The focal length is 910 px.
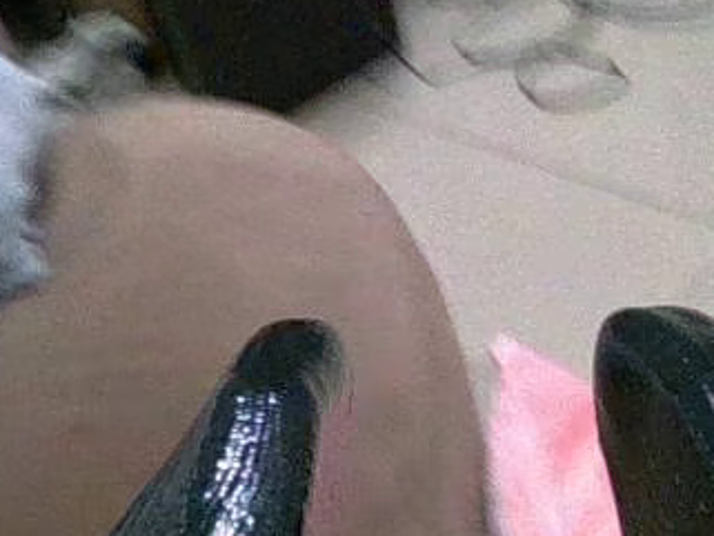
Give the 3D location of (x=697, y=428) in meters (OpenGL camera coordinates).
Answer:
(0.027, -0.013, -0.071)

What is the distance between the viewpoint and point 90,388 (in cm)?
43.5

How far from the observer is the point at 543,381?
1.451 feet

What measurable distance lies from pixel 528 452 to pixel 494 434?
22mm

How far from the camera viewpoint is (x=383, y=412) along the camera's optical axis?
16.48 inches

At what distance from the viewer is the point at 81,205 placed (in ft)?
1.939

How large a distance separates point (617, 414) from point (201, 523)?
50mm

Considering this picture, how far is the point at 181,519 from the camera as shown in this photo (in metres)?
0.065

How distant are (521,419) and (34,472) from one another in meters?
0.221

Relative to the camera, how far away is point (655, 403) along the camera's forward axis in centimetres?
8.0

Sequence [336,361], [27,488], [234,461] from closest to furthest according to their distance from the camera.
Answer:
[234,461] → [336,361] → [27,488]

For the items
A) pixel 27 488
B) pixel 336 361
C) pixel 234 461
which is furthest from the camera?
pixel 27 488

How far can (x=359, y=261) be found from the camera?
1.680 ft

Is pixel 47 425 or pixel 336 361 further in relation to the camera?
pixel 47 425

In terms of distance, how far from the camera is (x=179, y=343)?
44.8 cm

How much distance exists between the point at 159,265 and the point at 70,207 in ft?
0.390

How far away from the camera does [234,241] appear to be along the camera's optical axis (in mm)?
520

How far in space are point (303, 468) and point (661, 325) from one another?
0.040m

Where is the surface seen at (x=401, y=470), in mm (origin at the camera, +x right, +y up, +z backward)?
(19, -89, -398)

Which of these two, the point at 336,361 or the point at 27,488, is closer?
the point at 336,361

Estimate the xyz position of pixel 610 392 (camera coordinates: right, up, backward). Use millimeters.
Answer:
(27, -13, -97)

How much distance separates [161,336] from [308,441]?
39.4 centimetres
